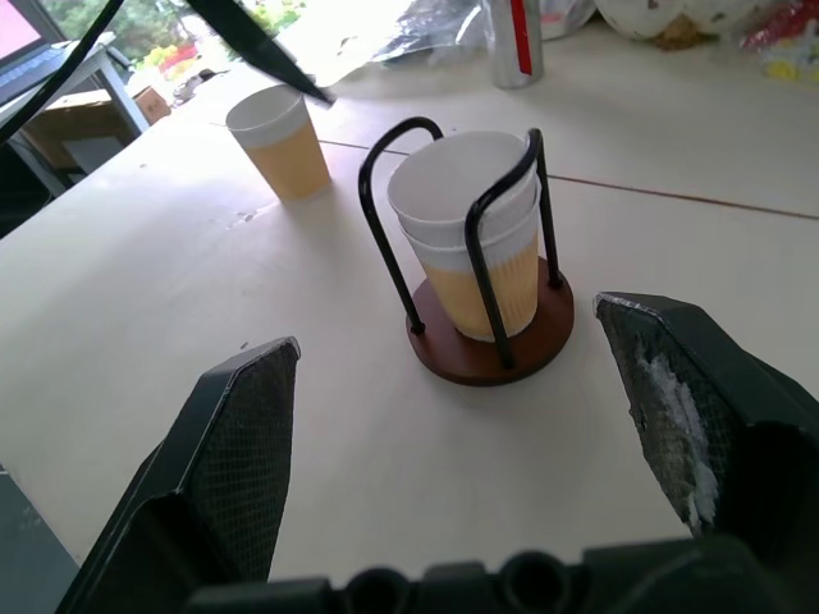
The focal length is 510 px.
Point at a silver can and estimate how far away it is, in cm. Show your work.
Position in the image: (513, 39)
Edge pixels: (489, 45), (543, 40)
Span in the image = √((543 − 489)² + (45 − 40)²) = 54 px
Real span ≈ 5.0 cm
Depth = focal length × real span ÷ span in the image = 510 × 5.0 ÷ 54 = 47.2 cm
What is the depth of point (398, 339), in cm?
31.1
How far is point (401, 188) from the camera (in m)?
0.247
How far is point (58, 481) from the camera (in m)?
0.322
